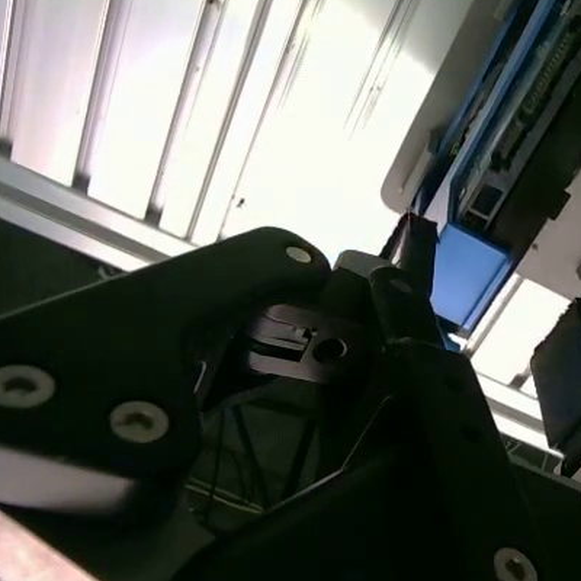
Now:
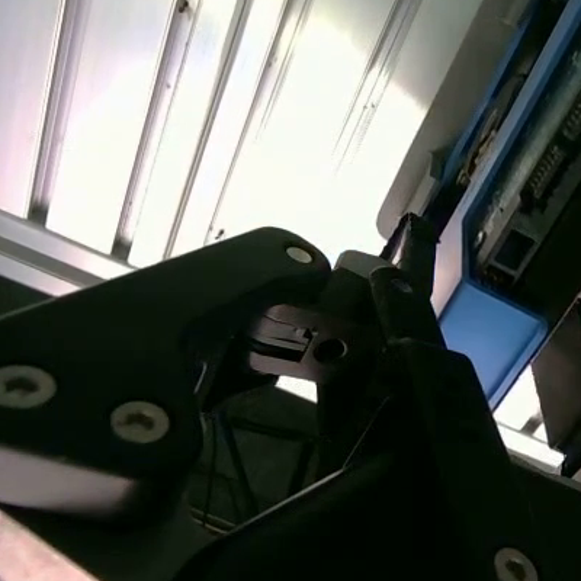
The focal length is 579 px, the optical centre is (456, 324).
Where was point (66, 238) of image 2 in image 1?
[105, 205]
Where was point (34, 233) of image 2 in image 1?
[77, 199]
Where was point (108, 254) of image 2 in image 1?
[142, 220]
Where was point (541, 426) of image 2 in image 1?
[529, 384]
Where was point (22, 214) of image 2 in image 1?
[67, 182]
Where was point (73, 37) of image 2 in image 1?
[116, 25]
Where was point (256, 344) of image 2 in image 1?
on the gripper
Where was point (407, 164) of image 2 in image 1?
[408, 142]
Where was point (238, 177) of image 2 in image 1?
[259, 151]
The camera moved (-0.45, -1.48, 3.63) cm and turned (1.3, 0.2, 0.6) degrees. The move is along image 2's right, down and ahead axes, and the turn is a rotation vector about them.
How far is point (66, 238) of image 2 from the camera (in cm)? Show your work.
Same point in image 1: (105, 205)
Lens distortion: too large to triangulate
Depth by eye ≈ 28.0 cm
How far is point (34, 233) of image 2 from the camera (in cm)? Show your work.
Same point in image 1: (77, 199)
Lens distortion: too large to triangulate
Depth by eye ≈ 27.7 cm
